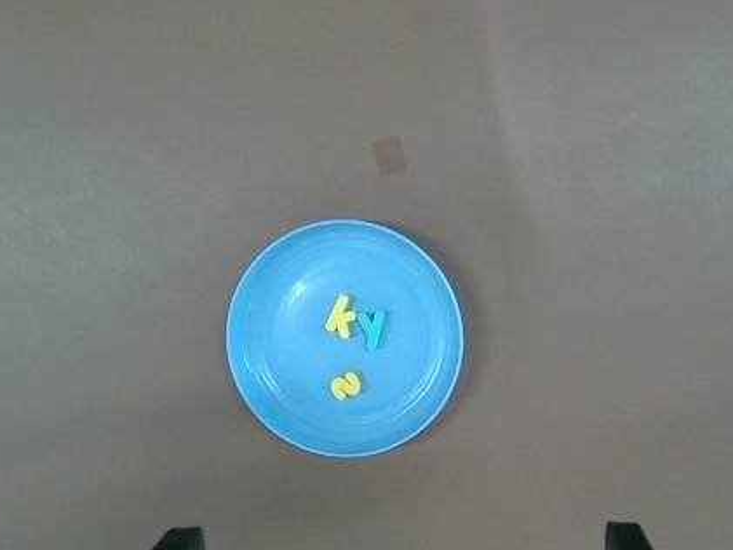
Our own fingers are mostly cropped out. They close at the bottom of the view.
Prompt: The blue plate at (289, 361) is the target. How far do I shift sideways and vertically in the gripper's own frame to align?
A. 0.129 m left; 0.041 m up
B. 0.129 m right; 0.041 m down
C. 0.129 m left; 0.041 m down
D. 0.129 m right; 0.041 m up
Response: C. 0.129 m left; 0.041 m down

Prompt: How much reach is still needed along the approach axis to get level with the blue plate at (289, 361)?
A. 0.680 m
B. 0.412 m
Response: B. 0.412 m

